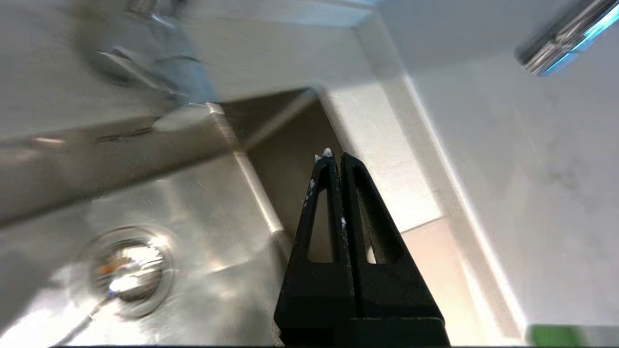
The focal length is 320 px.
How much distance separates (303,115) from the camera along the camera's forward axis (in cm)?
48.6

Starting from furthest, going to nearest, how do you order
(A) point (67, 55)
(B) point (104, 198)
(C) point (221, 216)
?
1. (C) point (221, 216)
2. (B) point (104, 198)
3. (A) point (67, 55)

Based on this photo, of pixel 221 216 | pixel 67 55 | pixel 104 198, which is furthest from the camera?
pixel 221 216

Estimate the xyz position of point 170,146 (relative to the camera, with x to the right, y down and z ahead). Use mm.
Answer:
(-186, -36, 426)

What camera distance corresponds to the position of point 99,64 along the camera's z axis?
0.267 m

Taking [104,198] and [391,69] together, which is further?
[391,69]

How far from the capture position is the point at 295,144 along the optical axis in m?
0.508

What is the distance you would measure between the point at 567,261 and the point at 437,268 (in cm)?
21.9

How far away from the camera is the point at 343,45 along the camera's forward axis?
1.825 ft

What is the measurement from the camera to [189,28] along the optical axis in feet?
1.141

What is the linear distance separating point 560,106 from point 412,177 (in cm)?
23.0

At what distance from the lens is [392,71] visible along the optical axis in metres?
0.561

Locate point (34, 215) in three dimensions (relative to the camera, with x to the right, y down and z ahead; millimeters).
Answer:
(-314, 48, 361)

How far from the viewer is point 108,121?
273mm

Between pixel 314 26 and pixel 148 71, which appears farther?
pixel 314 26

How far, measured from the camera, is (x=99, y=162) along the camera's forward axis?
1.164 feet

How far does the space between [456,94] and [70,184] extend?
21.92 inches

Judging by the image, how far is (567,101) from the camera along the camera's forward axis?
450 mm

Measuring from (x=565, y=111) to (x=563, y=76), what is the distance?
0.161 feet

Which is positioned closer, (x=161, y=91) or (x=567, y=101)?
(x=161, y=91)

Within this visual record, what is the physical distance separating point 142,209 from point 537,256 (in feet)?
2.062

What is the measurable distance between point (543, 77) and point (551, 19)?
0.076 metres

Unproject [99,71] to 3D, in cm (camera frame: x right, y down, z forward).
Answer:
(-17.3, -8.4, 26.3)
